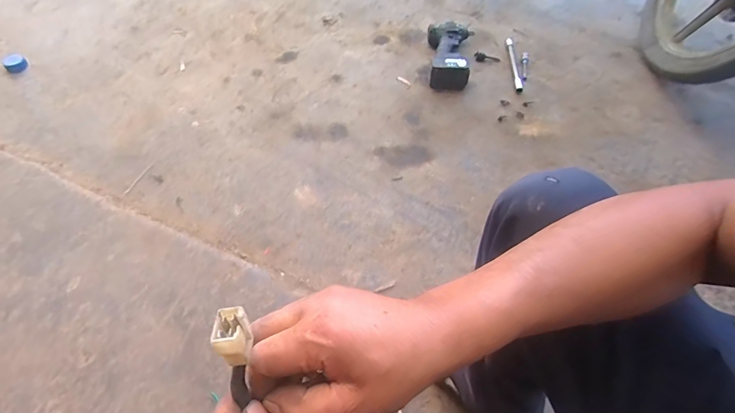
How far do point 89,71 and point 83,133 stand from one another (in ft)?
0.871

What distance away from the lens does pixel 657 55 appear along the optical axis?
4.306 feet

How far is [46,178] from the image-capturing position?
1025 mm

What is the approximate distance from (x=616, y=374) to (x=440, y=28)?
1.178 m

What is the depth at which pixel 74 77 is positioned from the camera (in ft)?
4.194

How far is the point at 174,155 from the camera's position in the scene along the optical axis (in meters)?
1.108

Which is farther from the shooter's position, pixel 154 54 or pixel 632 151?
pixel 154 54

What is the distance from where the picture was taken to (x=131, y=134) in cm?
116.5

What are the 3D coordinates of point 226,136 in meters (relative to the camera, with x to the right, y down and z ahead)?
(-0.388, -0.192, 1.134)

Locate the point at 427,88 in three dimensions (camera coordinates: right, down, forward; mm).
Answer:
(179, -352, 1225)

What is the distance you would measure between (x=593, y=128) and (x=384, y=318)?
1128mm

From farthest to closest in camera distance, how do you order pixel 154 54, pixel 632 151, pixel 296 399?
pixel 154 54, pixel 632 151, pixel 296 399

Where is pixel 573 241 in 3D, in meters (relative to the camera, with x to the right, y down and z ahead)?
(0.154, 0.026, 0.307)

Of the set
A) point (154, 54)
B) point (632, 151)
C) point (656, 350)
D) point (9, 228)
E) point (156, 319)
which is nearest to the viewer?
point (656, 350)

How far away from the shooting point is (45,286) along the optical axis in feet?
2.840

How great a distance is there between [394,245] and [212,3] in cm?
117.7

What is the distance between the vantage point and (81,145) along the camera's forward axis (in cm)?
113.6

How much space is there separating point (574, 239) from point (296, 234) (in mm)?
741

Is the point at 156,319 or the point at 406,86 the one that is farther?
the point at 406,86

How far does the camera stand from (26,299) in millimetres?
849

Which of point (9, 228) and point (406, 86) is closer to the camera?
point (9, 228)

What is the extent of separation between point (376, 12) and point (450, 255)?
3.325 ft

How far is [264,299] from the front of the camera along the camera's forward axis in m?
0.838
